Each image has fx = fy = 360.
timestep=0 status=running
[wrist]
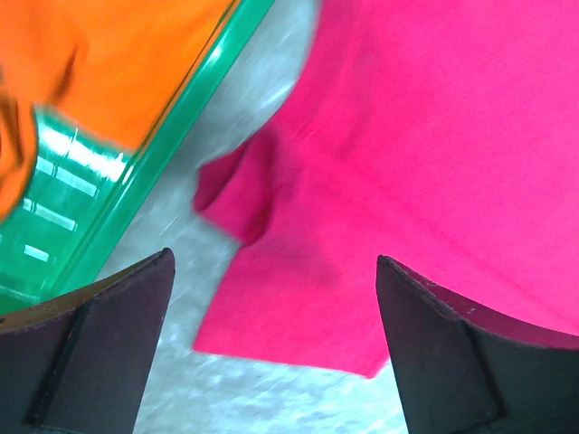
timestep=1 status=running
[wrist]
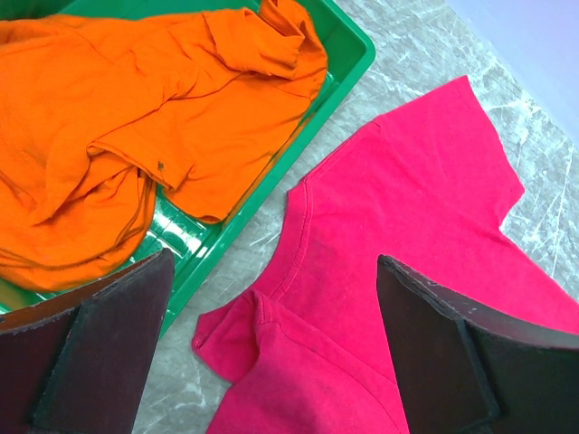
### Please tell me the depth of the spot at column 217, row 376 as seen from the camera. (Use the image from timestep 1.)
Approx. 29.9 cm

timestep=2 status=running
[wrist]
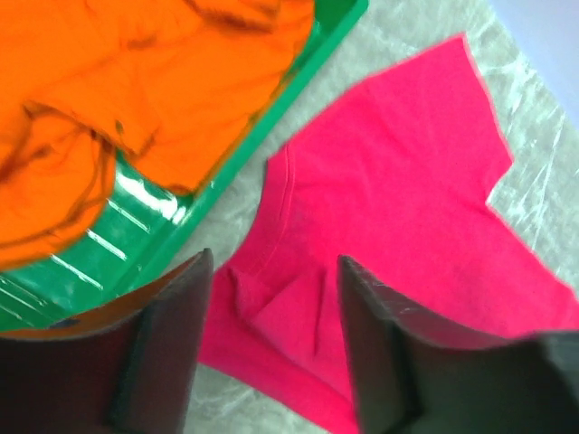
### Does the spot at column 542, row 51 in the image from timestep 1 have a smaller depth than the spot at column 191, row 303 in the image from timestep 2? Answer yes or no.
No

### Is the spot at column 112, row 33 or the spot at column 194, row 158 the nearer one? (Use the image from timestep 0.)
The spot at column 112, row 33

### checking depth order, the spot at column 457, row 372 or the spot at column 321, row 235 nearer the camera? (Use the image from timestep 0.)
The spot at column 457, row 372

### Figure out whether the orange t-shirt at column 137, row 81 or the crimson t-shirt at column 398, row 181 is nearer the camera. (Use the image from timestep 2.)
The orange t-shirt

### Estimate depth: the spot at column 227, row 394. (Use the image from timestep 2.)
Approx. 29.0 cm

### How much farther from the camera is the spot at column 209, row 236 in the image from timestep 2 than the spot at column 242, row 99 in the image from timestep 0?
7.3 cm

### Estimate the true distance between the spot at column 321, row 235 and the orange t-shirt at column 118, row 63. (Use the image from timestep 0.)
Approx. 17.1 cm

